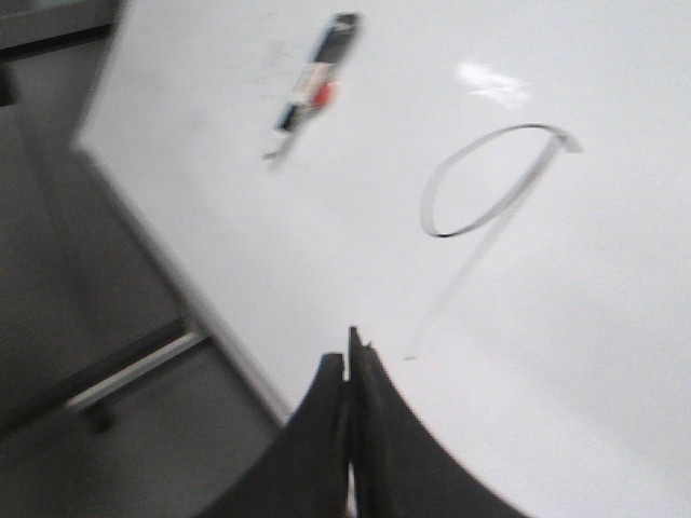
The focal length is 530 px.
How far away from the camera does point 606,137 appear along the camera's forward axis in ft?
1.055

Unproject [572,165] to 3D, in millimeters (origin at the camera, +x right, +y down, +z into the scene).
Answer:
(144, -51, 334)

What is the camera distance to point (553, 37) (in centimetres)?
34.7

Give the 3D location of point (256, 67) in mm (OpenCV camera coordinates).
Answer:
(-87, -182, 543)

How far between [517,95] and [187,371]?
115.1cm

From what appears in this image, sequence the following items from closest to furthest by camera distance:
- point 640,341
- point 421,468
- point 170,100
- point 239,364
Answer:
point 421,468
point 640,341
point 239,364
point 170,100

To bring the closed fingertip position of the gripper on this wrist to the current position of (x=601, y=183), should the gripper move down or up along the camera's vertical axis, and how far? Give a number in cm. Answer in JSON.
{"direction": "up", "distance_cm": 7.0}

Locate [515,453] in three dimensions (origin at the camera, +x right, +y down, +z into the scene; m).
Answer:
(0.114, 0.137, 0.353)

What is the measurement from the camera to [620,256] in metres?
0.314

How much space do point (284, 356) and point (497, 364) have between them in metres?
0.214

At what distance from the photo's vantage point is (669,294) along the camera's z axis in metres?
0.297

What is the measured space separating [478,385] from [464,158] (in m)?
0.162

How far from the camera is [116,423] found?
1.214 m

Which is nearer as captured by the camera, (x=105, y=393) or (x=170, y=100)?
(x=170, y=100)

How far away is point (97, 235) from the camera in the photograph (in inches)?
39.65

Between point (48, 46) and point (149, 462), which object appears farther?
point (149, 462)

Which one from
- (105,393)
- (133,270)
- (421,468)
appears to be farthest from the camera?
(105,393)

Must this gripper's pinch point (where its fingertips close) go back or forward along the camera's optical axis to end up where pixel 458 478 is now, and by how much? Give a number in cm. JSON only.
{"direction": "back", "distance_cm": 4.8}

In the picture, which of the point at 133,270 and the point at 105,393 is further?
the point at 105,393

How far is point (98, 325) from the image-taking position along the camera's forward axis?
1.136m

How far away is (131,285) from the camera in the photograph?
3.677 ft

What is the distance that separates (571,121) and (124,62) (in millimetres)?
620

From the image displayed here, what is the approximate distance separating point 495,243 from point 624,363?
0.352ft

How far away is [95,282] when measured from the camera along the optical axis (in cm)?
106.4

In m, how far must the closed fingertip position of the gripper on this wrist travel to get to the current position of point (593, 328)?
0.254

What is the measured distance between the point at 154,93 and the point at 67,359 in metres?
0.730

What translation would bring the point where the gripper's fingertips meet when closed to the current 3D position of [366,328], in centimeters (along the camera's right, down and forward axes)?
(1.7, 3.6, 32.4)
